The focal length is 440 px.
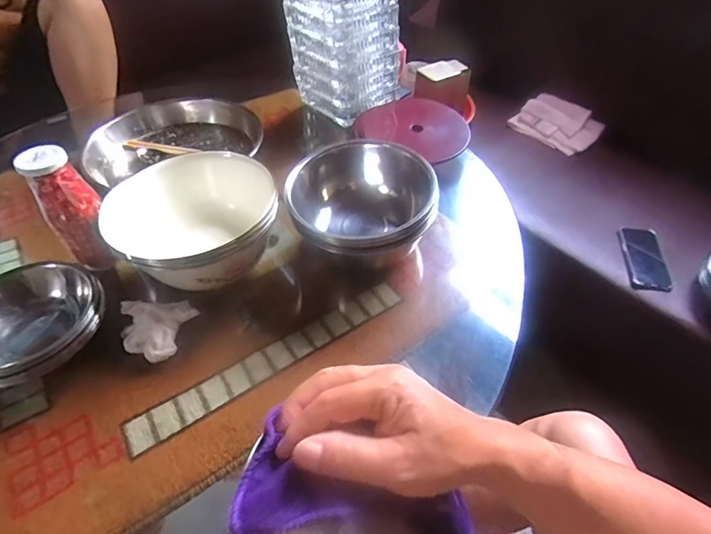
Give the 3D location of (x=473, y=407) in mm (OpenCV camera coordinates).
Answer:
(131, 155, 475)

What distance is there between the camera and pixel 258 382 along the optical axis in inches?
19.78

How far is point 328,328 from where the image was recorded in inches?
21.77

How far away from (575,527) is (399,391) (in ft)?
0.562

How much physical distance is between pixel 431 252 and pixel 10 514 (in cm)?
52.6

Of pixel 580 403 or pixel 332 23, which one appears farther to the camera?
pixel 580 403

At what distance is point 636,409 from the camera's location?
0.871 meters

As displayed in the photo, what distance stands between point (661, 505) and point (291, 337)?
40.1cm

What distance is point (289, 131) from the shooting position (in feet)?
2.971

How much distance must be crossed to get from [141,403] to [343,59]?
0.609 metres

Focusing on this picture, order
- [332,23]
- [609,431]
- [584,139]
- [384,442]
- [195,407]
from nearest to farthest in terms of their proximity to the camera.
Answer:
[384,442] < [195,407] < [609,431] < [332,23] < [584,139]

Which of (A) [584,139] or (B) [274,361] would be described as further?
(A) [584,139]

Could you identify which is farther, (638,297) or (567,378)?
(567,378)

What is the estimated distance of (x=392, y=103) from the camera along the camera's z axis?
921 mm

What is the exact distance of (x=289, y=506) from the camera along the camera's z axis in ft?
0.887

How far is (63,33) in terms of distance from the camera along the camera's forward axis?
97.7 centimetres

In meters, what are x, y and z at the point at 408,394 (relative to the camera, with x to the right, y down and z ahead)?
(0.035, 0.082, 0.283)

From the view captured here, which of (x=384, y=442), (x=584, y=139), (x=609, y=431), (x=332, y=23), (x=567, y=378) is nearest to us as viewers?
(x=384, y=442)

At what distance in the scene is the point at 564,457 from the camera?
0.301 meters

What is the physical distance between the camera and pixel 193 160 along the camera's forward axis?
59.6 centimetres

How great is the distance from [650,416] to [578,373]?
154 millimetres

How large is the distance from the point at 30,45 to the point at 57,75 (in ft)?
0.275

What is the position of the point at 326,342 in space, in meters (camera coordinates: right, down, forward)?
(-0.033, 0.092, 0.539)
